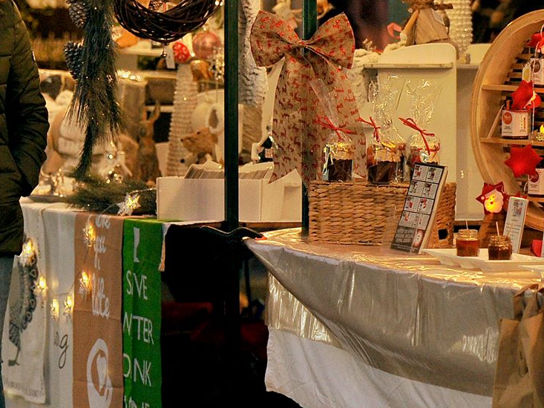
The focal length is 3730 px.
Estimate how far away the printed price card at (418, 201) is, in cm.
1055.5
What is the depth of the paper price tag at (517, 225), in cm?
1033.9
